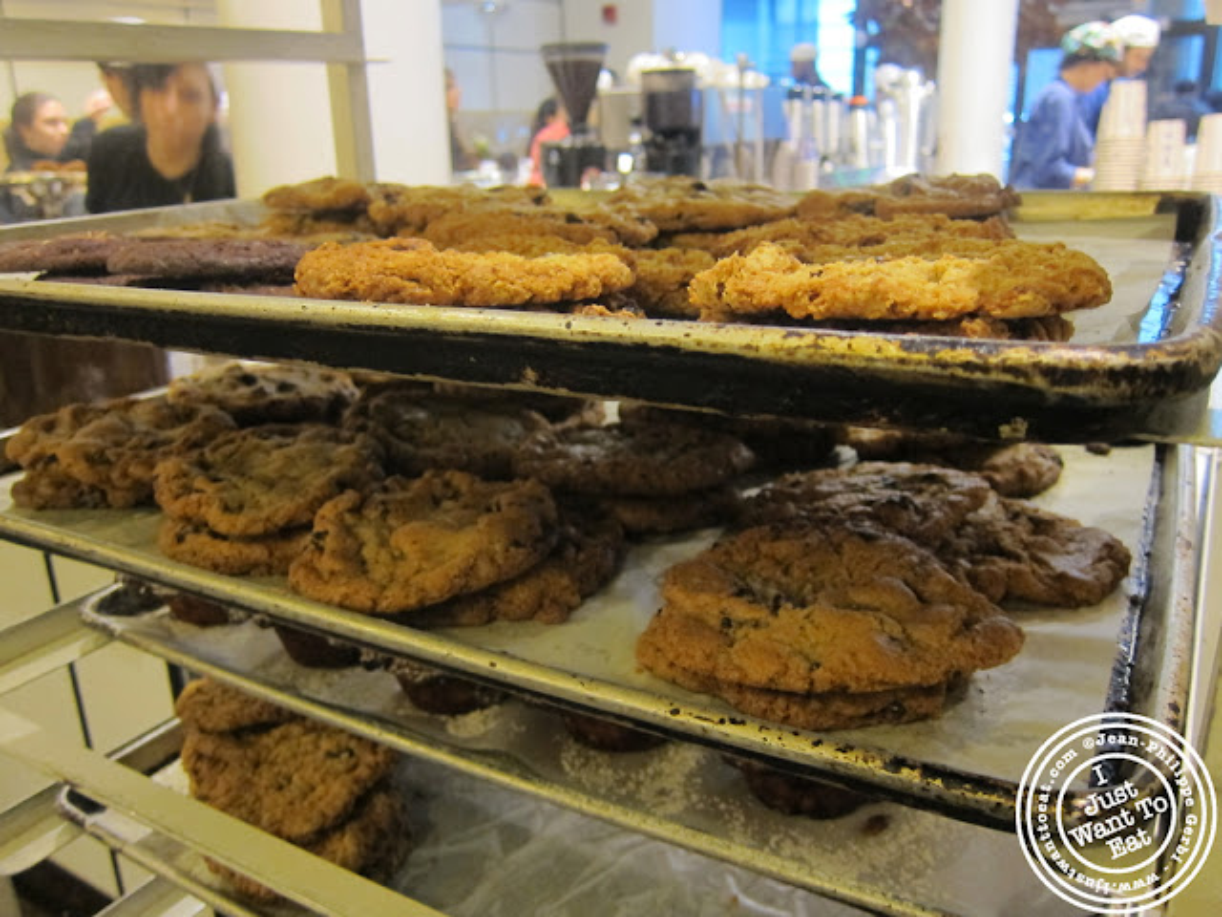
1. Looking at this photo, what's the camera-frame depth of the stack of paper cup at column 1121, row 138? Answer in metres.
Around 4.906 metres
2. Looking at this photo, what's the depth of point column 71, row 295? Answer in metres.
Around 2.360 metres
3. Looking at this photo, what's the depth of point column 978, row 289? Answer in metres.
Around 1.958 metres
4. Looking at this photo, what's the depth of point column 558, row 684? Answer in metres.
Around 2.173 metres
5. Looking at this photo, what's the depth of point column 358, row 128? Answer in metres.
Around 3.405 metres
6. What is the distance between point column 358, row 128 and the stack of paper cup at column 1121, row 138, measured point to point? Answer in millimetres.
Around 2832 millimetres
